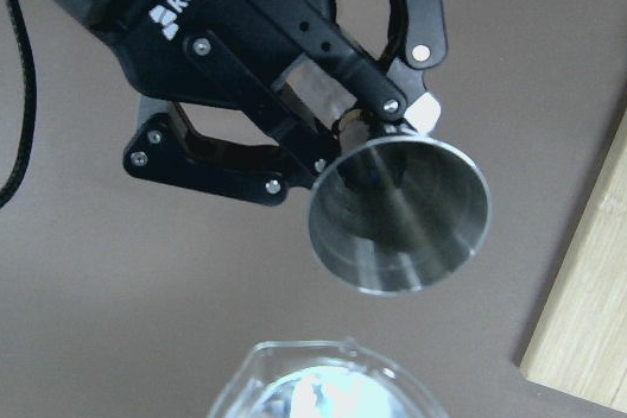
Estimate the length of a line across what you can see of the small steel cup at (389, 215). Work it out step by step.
Physical size ≈ 4.9 cm
Edges: (309, 226), (489, 202)
Apparent size = √((489 − 309)² + (226 − 202)²) = 182 px
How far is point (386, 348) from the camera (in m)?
0.438
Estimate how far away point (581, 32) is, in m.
0.384
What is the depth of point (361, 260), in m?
0.169
